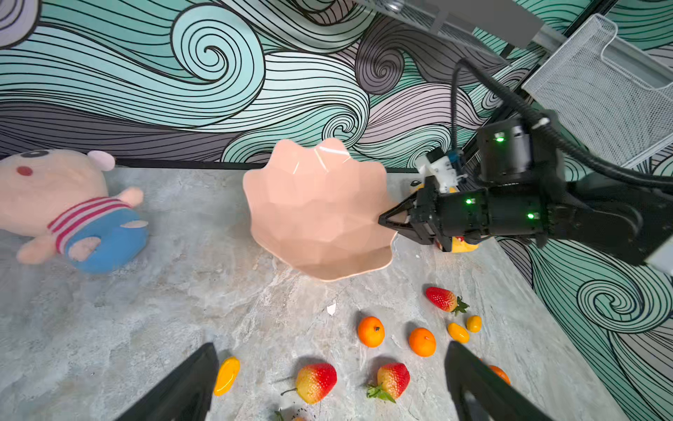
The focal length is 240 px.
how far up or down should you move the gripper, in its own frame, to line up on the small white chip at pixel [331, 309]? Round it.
Down by 9 inches
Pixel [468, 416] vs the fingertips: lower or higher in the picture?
Lower
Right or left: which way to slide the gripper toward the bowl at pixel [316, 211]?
Left
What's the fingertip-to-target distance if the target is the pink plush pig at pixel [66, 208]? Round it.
Approximately 15 inches
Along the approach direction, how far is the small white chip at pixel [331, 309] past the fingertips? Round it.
Approximately 9 inches
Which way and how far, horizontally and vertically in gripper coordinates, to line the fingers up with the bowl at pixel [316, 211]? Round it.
Left by 1 inch; down by 4 inches
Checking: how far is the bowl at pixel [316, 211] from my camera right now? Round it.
Approximately 16 inches
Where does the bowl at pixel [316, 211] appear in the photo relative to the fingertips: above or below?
Above
